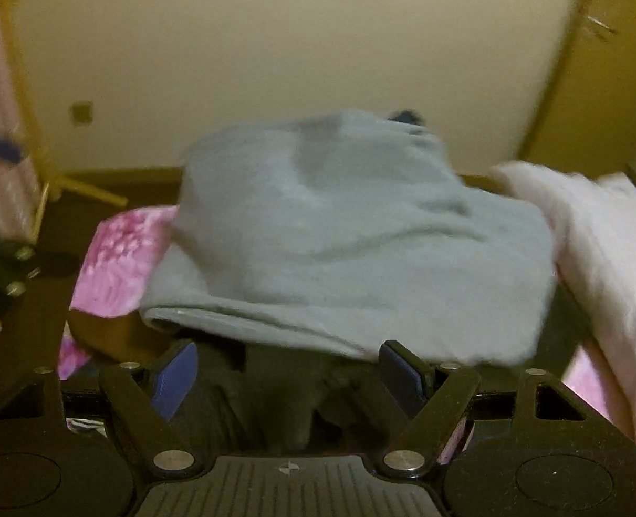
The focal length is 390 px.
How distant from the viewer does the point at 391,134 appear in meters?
0.354

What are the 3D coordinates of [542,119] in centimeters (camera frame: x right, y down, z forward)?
(100.4, -59.8, 144.8)

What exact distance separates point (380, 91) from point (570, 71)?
858 mm

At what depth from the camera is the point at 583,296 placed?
548 mm

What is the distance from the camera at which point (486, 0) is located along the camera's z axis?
3.550 feet

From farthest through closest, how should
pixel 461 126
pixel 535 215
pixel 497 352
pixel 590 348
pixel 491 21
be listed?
pixel 461 126 → pixel 491 21 → pixel 590 348 → pixel 535 215 → pixel 497 352

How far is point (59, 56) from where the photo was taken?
0.944 metres

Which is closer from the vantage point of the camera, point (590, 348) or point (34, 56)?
point (590, 348)

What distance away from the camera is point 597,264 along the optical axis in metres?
0.532

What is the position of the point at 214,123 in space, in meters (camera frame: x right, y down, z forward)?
(-0.363, -0.482, 1.301)

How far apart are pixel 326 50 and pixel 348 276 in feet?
3.709

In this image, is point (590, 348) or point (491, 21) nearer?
point (590, 348)

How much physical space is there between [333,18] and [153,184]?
3.061 feet

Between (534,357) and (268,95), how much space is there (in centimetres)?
115.2

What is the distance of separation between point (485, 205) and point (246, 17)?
1.002 m

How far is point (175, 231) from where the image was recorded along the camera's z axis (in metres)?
0.357

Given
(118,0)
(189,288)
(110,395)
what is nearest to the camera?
(110,395)

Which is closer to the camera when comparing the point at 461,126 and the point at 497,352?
the point at 497,352

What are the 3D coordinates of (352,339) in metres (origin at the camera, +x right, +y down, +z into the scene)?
(0.023, 0.052, 0.252)

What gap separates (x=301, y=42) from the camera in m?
1.133

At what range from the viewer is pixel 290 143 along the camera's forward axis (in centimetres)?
35.2

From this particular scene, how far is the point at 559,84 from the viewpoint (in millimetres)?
1304

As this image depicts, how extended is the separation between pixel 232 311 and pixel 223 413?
0.069 meters
